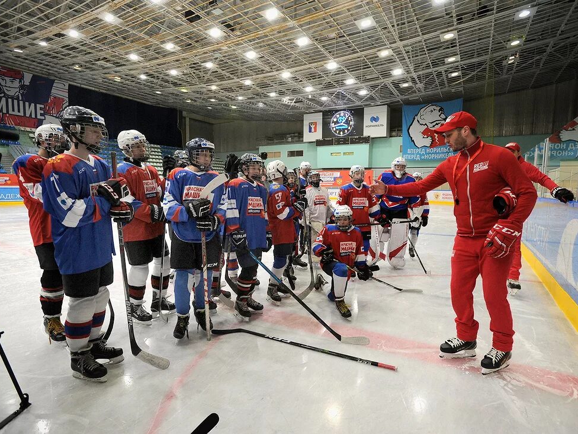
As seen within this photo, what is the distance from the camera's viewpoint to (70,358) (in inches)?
95.6

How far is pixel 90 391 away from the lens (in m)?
2.05

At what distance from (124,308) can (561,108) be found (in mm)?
22127

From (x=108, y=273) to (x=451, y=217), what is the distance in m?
12.3

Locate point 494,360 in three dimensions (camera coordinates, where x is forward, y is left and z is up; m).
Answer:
(2.16, -1.49, -1.03)

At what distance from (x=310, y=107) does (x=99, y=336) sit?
2139cm

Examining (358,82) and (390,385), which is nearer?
(390,385)

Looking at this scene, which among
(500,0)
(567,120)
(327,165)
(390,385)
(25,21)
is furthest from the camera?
(327,165)

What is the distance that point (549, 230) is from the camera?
170 inches

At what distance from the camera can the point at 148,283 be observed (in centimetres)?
494

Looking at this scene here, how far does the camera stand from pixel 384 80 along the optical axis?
16.0 meters

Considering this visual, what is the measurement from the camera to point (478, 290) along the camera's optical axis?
158 inches

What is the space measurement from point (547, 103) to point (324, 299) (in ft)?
66.7

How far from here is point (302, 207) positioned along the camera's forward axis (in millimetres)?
4066

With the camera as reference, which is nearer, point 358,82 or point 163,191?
point 163,191

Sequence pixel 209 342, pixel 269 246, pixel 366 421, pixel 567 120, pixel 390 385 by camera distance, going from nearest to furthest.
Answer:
pixel 366 421, pixel 390 385, pixel 209 342, pixel 269 246, pixel 567 120

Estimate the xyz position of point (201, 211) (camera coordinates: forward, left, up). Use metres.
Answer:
(2.50, 0.71, 0.04)

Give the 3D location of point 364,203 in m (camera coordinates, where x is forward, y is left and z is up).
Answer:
(4.58, -1.14, 0.20)

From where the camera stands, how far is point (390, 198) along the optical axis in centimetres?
504

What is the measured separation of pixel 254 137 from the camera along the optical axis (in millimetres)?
28107

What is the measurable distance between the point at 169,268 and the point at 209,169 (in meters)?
1.37

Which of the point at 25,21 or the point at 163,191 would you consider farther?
the point at 25,21

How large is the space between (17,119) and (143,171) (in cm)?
1806
